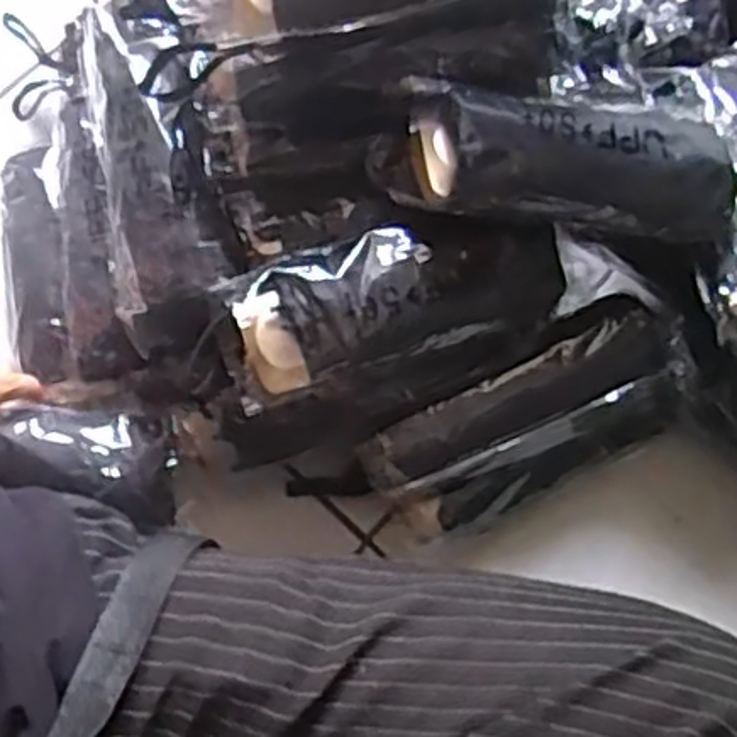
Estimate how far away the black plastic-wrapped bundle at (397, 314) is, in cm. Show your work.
Edge pixels: (243, 343), (555, 241)
True size ≈ 17.3 cm
Apparent size = √((555 - 243)² + (343 - 241)²) = 328 px
Focal length ≈ 970 px
Depth = focal length × true size / apparent size = 970 × 17.3 / 328 = 51.2 cm
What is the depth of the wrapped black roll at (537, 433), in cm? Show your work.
Edge pixels: (379, 494), (668, 346)
True size ≈ 18.7 cm
Apparent size = √((668 - 379)² + (494 - 346)²) = 325 px
Depth = focal length × true size / apparent size = 970 × 18.7 / 325 = 55.8 cm
